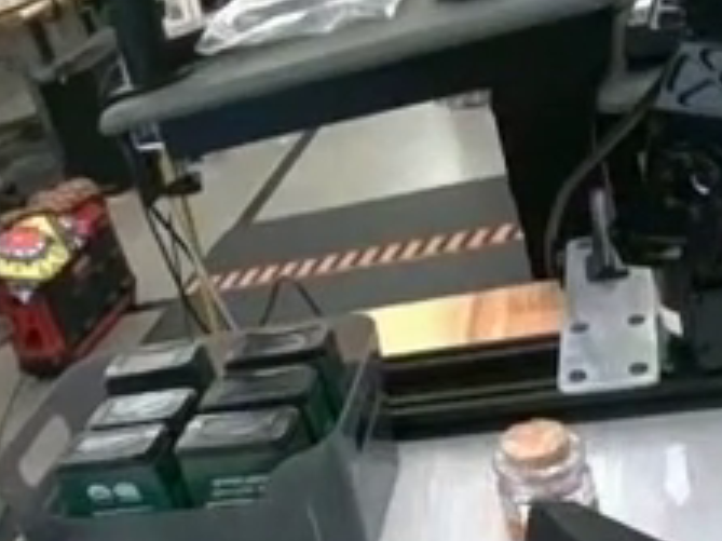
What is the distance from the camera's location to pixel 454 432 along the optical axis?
1.957ft

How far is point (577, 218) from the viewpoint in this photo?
72.5 centimetres

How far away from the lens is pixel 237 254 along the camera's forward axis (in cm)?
354.2

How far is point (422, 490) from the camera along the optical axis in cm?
55.7

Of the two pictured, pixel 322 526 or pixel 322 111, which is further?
pixel 322 111

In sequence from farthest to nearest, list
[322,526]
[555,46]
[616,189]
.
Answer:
[555,46]
[616,189]
[322,526]

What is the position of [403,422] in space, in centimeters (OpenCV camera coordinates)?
(2.1, 8.7, 60.4)

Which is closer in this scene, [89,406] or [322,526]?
[322,526]

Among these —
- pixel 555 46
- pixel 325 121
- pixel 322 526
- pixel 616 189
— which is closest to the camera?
pixel 322 526

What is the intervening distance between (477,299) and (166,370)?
257 millimetres

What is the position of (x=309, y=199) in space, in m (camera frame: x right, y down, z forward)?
(-0.201, -0.251, 3.797)

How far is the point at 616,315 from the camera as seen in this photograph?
2.047ft

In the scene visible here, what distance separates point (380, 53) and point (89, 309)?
2.433m

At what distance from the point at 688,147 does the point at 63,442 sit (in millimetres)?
339

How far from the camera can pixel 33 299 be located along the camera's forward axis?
9.557 feet

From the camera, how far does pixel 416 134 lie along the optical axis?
4114 mm

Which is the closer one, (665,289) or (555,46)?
(665,289)

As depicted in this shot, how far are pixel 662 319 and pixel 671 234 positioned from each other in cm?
9.8

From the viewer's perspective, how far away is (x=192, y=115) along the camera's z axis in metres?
0.962

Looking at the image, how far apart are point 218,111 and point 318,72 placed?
0.102 meters

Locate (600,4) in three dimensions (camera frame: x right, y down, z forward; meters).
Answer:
(0.174, -0.199, 0.853)

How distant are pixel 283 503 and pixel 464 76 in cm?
51.3

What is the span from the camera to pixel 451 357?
2.123ft
